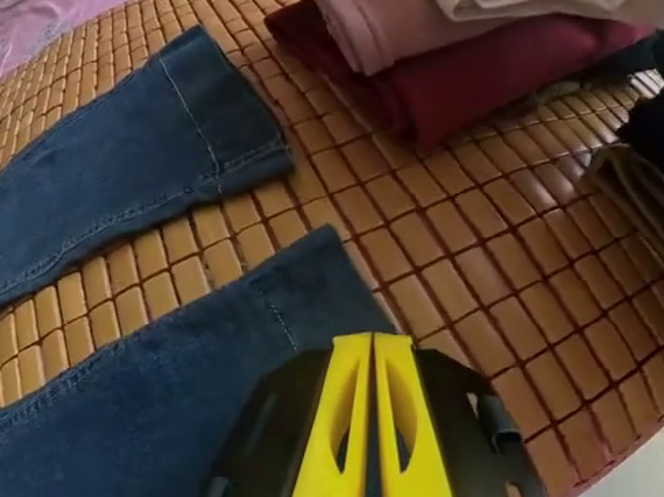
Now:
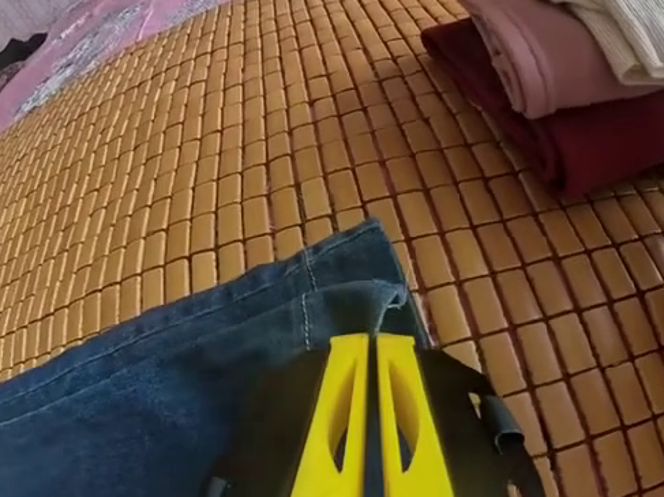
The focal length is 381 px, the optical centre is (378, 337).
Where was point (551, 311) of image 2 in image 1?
[422, 261]
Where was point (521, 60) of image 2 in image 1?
[349, 19]
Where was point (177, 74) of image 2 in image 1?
[35, 104]
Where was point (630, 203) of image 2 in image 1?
[490, 145]
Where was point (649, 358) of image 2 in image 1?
[534, 289]
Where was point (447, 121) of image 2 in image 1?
[296, 99]
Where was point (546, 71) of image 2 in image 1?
[374, 24]
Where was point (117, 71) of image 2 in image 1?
out of view
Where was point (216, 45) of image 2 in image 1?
[71, 68]
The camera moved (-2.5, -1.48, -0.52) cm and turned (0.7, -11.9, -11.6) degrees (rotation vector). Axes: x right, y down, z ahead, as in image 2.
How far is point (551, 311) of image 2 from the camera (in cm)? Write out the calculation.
In image 1: (422, 261)
Lens distortion: too large to triangulate
Depth by eye ≈ 20.9 cm
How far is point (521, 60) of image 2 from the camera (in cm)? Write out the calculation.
In image 1: (349, 19)
Lens distortion: too large to triangulate
Depth by eye ≈ 16.5 cm
